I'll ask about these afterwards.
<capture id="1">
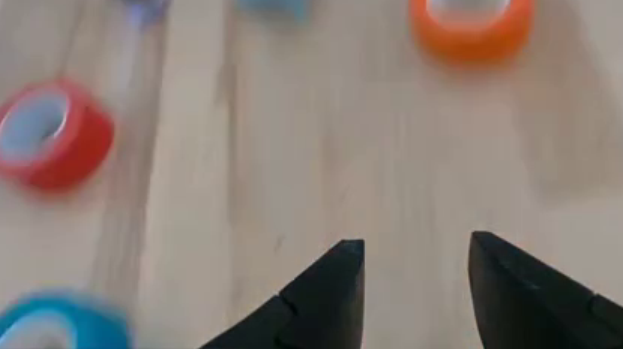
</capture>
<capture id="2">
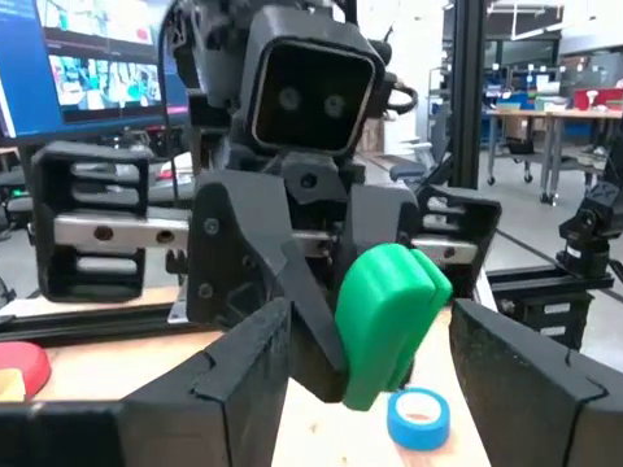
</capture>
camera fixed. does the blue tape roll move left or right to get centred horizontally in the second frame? Left.
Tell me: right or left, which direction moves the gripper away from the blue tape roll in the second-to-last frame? Right.
